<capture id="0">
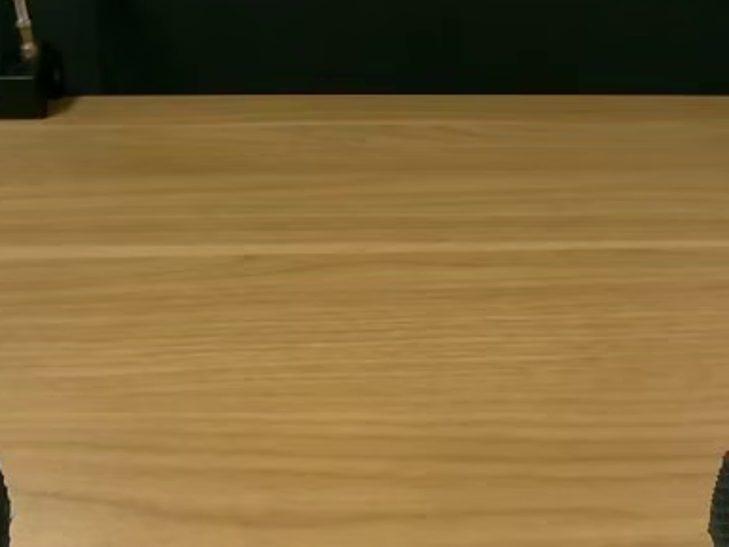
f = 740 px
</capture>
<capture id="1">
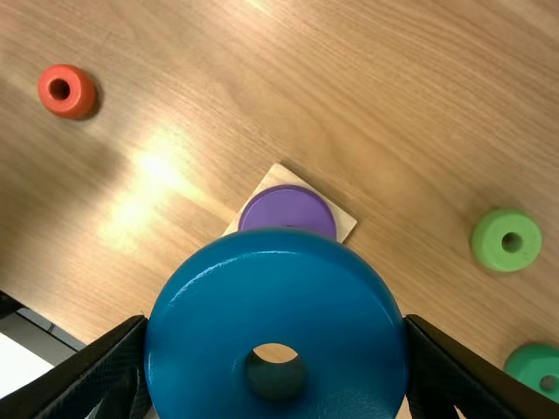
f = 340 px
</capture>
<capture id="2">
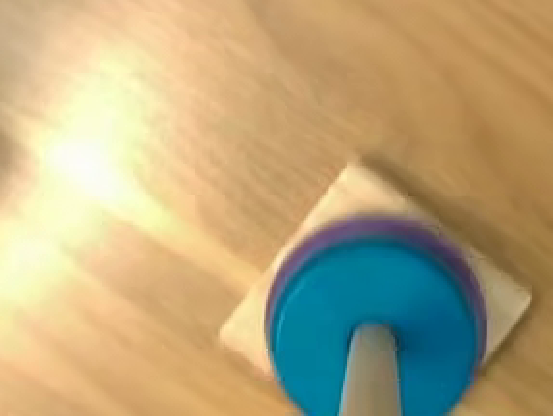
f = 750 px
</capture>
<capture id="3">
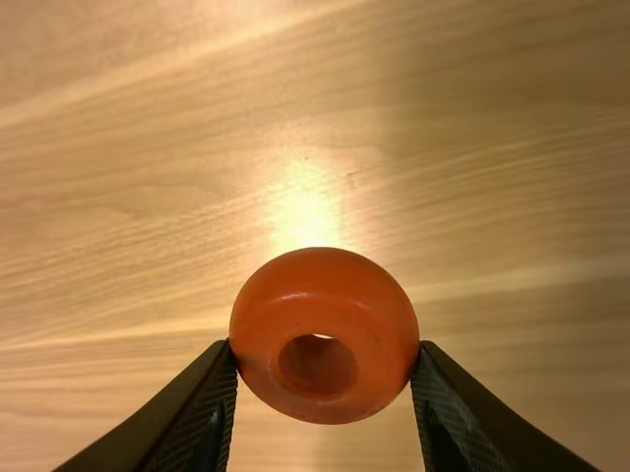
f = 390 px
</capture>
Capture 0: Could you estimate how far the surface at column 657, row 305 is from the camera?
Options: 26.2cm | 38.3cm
38.3cm
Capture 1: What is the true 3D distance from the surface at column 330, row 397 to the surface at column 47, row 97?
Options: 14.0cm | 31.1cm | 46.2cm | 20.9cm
31.1cm
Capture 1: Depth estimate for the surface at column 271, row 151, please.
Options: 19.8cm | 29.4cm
29.4cm
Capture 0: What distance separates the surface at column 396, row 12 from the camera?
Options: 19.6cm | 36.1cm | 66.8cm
66.8cm
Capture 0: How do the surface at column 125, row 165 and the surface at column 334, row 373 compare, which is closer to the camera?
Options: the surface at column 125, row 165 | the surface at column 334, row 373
the surface at column 334, row 373
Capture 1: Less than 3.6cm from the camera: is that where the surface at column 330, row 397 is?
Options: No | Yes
No
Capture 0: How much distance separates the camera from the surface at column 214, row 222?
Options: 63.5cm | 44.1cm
44.1cm
